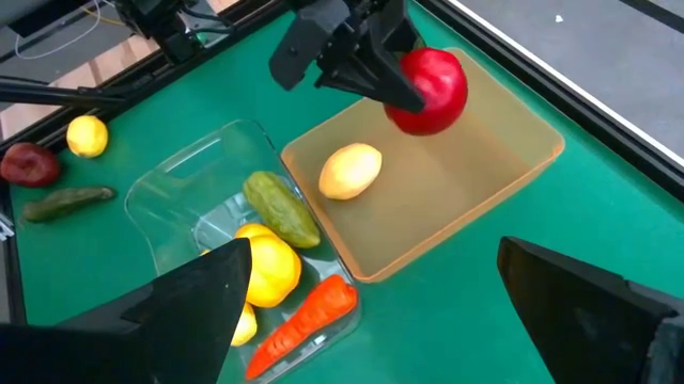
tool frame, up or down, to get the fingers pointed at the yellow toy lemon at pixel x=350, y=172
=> Move down.
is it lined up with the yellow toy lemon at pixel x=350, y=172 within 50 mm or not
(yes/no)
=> no
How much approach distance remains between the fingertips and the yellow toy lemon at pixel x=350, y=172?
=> Looks like 28.1 cm.
